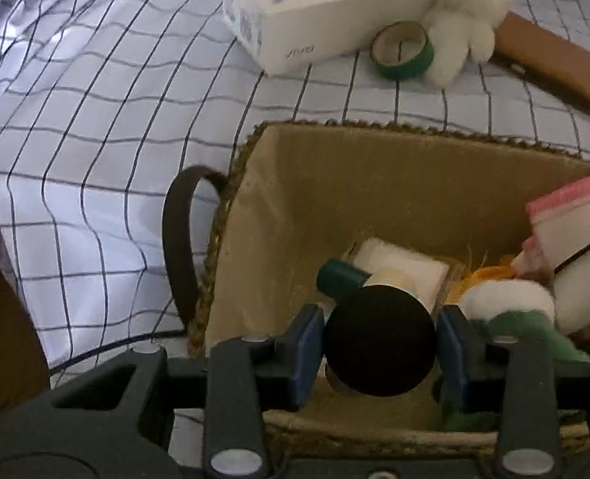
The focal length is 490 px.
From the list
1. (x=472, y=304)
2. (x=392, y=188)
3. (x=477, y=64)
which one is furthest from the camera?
(x=477, y=64)

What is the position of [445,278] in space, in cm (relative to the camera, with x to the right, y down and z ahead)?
(9.2, 2.5, 29.4)

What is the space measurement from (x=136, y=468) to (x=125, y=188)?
27.0cm

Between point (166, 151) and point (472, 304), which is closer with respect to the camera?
point (472, 304)

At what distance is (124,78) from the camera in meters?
0.361

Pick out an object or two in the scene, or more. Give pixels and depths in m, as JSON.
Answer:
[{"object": "small white plush toy", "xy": [467, 25], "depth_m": 0.340}, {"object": "woven basket", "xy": [241, 194], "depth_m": 0.251}, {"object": "brown case", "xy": [559, 68], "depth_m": 0.337}, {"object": "white box", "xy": [327, 2], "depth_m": 0.323}, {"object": "white-and-green plush", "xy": [513, 307], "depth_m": 0.200}, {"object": "green tape roll", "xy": [404, 52], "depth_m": 0.341}]

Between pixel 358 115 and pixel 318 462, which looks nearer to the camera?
pixel 318 462

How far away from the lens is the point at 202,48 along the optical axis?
37.3 cm

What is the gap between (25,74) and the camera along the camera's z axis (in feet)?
1.214

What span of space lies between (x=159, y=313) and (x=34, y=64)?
0.251 metres

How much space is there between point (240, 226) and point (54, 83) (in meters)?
0.237

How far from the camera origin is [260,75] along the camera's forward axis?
35.6 centimetres

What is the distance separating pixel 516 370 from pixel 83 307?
33.0 cm

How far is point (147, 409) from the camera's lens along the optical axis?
80 millimetres

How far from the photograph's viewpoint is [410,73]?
1.129ft

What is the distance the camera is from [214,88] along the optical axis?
1.124ft

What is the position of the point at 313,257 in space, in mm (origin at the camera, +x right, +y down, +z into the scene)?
(12, 11, 317)

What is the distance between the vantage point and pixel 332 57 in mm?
366
